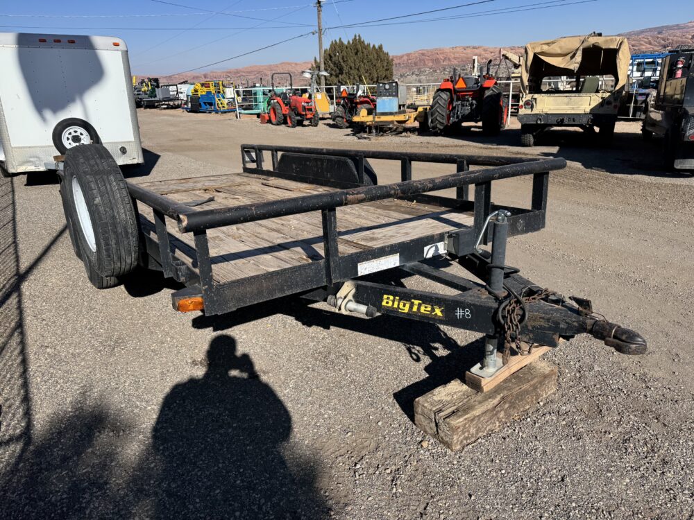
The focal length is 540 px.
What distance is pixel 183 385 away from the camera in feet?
11.7

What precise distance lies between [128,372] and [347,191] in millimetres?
2117

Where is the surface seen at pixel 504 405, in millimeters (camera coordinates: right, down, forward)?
(871, 810, 2982)

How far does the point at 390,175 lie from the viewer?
1184cm

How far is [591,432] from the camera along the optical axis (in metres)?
2.94

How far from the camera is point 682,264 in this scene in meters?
5.41

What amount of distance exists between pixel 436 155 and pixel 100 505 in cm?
320

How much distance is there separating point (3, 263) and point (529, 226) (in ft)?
19.3

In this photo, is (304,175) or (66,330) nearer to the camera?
(66,330)

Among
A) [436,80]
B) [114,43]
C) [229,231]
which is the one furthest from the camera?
[436,80]

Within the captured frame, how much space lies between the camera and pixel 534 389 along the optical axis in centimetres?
315

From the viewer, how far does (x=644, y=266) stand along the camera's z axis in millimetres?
5406

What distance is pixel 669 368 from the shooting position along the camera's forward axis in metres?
3.52

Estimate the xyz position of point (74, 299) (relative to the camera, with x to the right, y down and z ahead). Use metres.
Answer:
(-2.56, 0.37, 5.06)

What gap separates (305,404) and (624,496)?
69.2 inches

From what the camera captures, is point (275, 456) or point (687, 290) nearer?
point (275, 456)

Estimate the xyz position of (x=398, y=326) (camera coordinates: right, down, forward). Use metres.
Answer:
(0.41, 0.53, 4.28)

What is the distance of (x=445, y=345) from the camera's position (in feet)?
13.0

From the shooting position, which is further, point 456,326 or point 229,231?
point 229,231

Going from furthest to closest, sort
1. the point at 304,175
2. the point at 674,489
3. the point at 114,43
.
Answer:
1. the point at 114,43
2. the point at 304,175
3. the point at 674,489

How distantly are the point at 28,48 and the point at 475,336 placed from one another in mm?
10252

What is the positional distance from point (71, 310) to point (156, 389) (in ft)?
5.91

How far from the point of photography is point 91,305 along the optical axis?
493 cm
